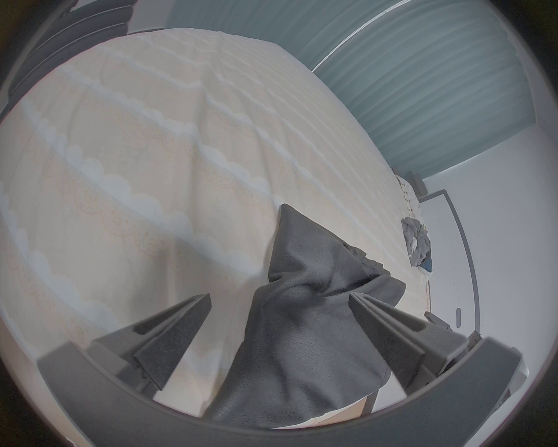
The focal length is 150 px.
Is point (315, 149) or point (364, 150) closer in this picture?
point (315, 149)

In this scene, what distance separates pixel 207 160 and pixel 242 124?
0.078 metres

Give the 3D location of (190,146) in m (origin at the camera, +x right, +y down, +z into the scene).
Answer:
(-0.076, -0.067, 0.111)

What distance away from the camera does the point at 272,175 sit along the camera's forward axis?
0.162m

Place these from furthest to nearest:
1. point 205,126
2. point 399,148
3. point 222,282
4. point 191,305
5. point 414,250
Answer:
point 399,148
point 414,250
point 205,126
point 222,282
point 191,305

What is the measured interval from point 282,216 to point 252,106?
0.566 feet

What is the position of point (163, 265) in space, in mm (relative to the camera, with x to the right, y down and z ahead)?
(-72, 26, 79)

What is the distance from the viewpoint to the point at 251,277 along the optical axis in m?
0.113

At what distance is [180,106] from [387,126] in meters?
1.716

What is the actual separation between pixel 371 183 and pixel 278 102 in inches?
14.69

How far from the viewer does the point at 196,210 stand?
0.102m

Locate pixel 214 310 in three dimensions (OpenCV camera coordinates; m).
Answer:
(-0.043, 0.058, 0.088)

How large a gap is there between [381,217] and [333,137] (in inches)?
10.28

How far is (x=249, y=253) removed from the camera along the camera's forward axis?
0.389 feet

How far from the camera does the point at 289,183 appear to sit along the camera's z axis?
0.574 feet

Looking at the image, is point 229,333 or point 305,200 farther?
point 305,200

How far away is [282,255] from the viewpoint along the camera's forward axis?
4.90 inches

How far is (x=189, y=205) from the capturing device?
0.100 meters

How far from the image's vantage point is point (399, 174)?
4.741 feet

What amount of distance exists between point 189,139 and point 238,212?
0.265 feet

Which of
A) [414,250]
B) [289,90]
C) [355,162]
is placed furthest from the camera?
[414,250]

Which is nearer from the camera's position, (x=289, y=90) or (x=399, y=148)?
(x=289, y=90)

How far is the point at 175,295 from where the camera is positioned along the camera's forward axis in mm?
78
